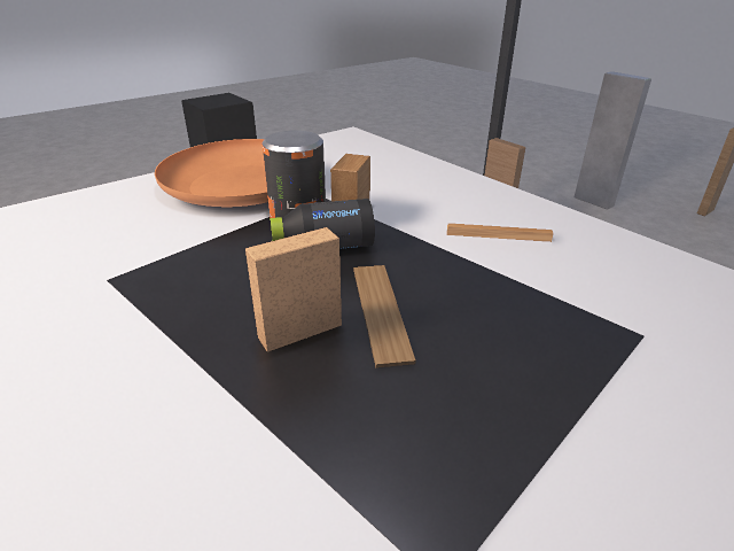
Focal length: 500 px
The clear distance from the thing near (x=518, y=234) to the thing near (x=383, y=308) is 0.117 m.
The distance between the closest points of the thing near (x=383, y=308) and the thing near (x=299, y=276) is 0.023 m.
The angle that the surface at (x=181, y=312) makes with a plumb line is 90 deg.
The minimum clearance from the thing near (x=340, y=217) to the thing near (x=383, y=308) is 0.035 m.
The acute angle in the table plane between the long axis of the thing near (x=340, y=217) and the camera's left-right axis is 12 deg.
